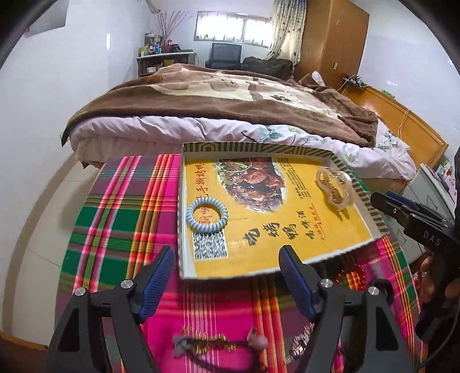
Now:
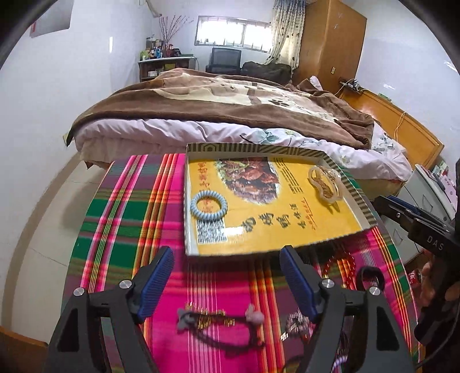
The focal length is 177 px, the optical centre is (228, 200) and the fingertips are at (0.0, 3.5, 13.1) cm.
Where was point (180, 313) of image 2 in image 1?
[176, 339]
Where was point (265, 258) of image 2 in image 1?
[270, 275]
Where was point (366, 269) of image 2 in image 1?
[375, 282]
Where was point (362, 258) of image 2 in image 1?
[372, 269]
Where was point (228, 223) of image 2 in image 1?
[229, 236]
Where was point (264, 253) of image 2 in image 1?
[269, 269]
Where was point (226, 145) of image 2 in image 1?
[226, 145]
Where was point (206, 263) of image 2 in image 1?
[203, 284]
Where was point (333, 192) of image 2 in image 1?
[342, 197]
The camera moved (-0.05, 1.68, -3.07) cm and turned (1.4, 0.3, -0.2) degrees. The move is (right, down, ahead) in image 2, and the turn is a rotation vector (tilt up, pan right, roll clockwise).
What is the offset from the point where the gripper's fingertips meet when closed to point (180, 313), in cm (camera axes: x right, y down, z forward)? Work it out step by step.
In image 1: (176, 339)
Lens distortion: too large to triangulate
Estimated depth ≈ 14.8 cm
Right of the camera ≈ -4.8 cm
Down from the camera ≈ 11.4 cm
From the fingertips = (right, down, depth) − fingertips = (-4.8, 11.4, 14.8) − (0.0, 3.5, 13.1) = (-4.8, 7.9, 1.7) cm
Is that point where the fingertips would close? no
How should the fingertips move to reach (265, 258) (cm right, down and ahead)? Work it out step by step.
In image 1: (270, 275)
Lens distortion: too large to triangulate
Estimated depth ≈ 20.8 cm
Right of the camera ≈ 4.6 cm
Down from the camera ≈ 7.2 cm
From the fingertips = (right, down, depth) − fingertips = (4.6, 7.2, 20.8) − (0.0, 3.5, 13.1) = (4.6, 3.7, 7.7) cm
Is that point where the fingertips would close? no
